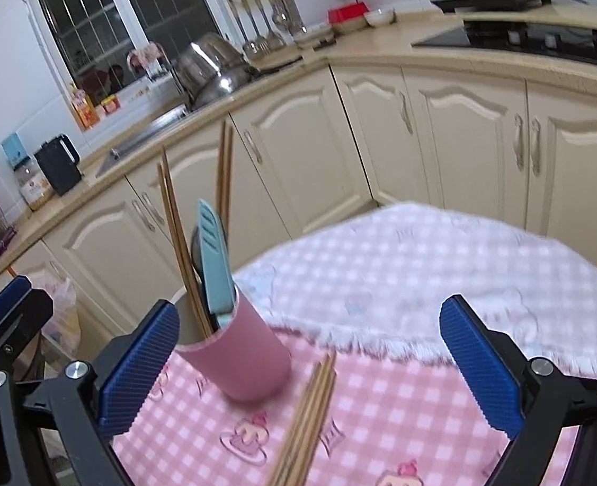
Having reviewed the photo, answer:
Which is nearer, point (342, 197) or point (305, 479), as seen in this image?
point (305, 479)

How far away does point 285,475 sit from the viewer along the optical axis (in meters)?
0.227

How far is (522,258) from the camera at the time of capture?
0.938 feet

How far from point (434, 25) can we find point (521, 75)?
2.330 ft

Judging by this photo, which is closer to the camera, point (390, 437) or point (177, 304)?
point (390, 437)

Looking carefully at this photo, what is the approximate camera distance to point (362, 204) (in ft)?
4.975

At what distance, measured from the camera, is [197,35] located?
1.413m

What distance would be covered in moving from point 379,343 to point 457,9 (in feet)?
2.867

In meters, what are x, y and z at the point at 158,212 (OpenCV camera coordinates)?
(-0.505, -0.101, 1.104)

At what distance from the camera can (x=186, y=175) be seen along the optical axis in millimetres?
1090

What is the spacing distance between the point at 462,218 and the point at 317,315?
0.208 metres

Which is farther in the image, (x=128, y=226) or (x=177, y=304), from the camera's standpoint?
(x=128, y=226)

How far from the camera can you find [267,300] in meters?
0.398

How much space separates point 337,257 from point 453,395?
0.728 feet

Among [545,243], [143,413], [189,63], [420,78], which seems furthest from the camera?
[189,63]

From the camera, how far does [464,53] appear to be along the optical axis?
601 mm

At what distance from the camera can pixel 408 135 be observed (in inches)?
38.52

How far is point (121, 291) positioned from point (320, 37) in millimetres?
1480

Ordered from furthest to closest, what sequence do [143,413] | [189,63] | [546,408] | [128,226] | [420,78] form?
[189,63], [128,226], [420,78], [143,413], [546,408]

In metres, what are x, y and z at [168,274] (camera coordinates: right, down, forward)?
(-0.518, 0.132, 1.236)

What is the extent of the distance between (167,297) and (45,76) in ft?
4.027

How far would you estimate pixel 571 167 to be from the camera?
495mm

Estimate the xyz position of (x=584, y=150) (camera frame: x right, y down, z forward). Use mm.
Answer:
(565, -164, 441)
